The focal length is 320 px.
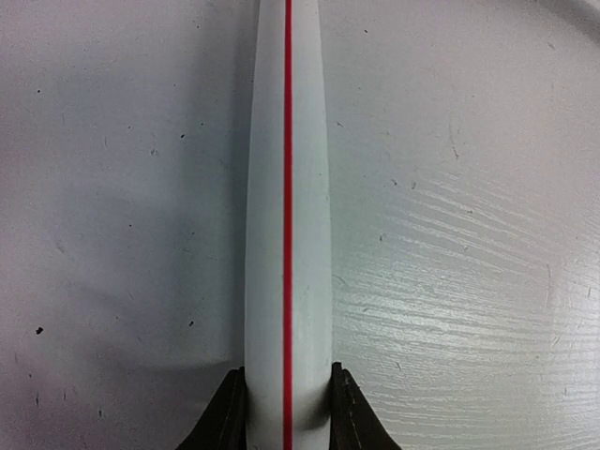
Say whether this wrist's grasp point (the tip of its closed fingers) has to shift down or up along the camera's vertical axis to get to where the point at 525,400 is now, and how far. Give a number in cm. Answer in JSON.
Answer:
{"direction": "down", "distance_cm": 2.2}

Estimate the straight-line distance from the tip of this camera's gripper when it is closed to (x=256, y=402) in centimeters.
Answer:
1.5

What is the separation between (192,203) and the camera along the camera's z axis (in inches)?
4.29

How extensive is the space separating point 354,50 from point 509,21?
0.12m

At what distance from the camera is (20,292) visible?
99mm

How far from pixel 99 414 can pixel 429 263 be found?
0.443ft

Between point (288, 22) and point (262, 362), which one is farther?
point (288, 22)

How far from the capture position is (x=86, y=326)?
9.8 centimetres

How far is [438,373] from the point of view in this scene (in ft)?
0.31

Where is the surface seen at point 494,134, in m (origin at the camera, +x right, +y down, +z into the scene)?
(0.089, -0.037, 0.117)

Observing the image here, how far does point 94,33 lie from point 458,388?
0.780 ft

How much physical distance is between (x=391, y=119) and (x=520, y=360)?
0.362 feet

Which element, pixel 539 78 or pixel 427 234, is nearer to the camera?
pixel 427 234

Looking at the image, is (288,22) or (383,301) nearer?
(383,301)

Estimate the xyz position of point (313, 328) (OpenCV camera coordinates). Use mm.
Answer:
(7, 34, 96)

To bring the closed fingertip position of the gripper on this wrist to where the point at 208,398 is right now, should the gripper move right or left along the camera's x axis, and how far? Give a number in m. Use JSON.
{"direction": "left", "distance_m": 0.028}

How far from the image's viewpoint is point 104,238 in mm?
105

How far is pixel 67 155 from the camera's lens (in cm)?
11.4

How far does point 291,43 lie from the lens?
0.404 feet

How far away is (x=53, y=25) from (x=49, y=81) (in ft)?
0.18

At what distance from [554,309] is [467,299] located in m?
0.05

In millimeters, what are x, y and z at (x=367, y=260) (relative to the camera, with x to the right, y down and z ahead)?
(25, 14, 105)

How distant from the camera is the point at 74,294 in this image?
0.10 meters

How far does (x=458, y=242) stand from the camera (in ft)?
0.35

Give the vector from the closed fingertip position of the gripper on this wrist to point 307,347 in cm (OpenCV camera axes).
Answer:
(0.5, -1.2, 0.0)
